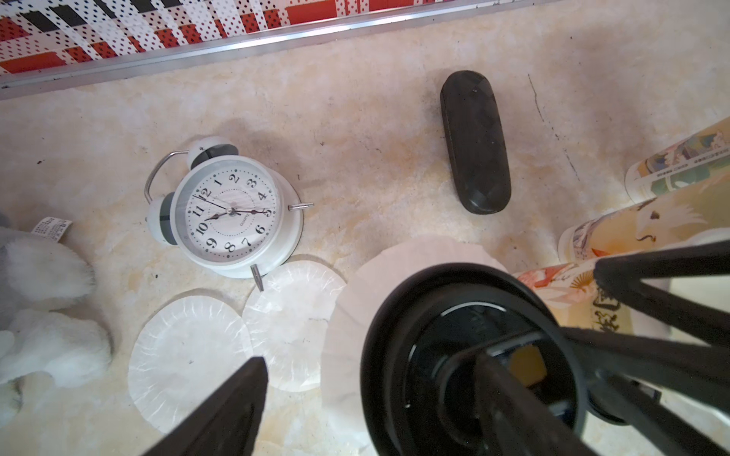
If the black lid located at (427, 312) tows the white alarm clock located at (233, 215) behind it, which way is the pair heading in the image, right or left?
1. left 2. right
2. right
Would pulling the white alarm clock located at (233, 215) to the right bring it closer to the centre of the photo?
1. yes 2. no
1. yes
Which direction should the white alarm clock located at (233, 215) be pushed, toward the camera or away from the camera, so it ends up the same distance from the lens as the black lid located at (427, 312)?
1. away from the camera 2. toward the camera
2. toward the camera
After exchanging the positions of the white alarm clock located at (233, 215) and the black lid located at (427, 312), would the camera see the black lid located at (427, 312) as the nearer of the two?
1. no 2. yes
1. no
